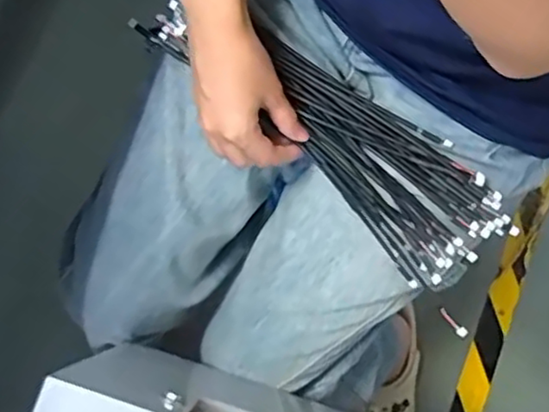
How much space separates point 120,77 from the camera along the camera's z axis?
112.2 centimetres

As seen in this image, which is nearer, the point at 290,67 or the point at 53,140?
the point at 290,67

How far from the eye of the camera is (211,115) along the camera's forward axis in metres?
0.455

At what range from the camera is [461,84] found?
1.513ft

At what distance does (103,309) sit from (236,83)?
24.0 cm

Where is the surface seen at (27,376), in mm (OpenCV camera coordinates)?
(-378, 257, 1068)

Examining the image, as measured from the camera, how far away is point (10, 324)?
107.0cm

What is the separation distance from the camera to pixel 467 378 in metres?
0.981

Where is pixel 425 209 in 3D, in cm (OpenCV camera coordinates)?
(11.6, 0.1, 50.0)

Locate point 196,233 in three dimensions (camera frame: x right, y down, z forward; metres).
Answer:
(-0.063, 0.020, 0.543)

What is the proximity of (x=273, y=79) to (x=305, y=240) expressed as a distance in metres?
0.145

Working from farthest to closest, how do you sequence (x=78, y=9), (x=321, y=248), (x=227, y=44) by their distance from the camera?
1. (x=78, y=9)
2. (x=321, y=248)
3. (x=227, y=44)

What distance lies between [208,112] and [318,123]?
3.46 inches

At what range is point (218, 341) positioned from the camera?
0.600m

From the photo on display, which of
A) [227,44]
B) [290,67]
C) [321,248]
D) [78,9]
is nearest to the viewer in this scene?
[227,44]

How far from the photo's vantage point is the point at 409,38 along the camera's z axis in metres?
0.436

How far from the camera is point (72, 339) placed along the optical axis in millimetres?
1102

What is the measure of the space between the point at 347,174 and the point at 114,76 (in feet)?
2.345

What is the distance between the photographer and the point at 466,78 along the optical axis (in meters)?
0.459

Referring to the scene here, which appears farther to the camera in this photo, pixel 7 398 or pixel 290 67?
pixel 7 398

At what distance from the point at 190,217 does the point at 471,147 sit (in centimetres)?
22.7

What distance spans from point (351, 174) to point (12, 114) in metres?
0.720

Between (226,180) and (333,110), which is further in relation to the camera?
(226,180)
